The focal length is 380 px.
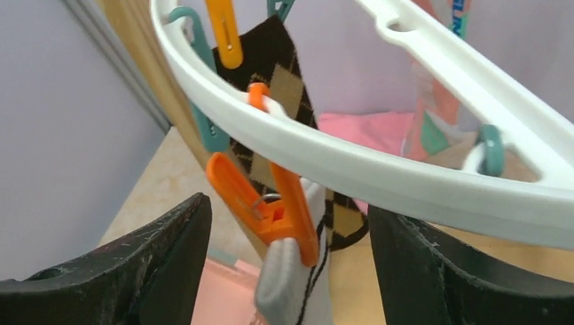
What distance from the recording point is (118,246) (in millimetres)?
94

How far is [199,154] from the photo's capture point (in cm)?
28.8

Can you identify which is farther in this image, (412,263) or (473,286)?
(412,263)

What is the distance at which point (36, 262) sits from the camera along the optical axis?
0.713 metres

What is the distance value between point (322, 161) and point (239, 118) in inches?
1.19

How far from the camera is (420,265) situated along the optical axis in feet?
0.295

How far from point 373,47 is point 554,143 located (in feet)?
1.837

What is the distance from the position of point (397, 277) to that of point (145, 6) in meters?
0.207

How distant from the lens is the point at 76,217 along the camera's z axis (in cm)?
77.6

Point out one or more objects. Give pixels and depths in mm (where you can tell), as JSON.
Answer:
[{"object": "pink patterned sock", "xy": [438, 1], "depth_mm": 340}, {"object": "argyle sock", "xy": [278, 65], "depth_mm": 268}, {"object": "orange clip", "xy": [273, 207]}, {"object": "ring", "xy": [420, 171]}]

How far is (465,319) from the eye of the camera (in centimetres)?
6.6

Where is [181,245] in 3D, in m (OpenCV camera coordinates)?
(-0.030, 0.024, 0.112)

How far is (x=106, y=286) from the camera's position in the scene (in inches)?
2.75

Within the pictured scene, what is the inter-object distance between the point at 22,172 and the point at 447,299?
78.0cm

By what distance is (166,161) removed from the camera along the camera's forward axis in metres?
0.860

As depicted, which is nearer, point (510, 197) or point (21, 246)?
point (510, 197)

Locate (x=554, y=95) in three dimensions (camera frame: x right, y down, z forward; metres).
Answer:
(0.421, -0.105, 0.579)

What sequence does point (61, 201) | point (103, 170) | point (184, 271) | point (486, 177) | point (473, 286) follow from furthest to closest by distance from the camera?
point (103, 170) → point (61, 201) → point (184, 271) → point (486, 177) → point (473, 286)
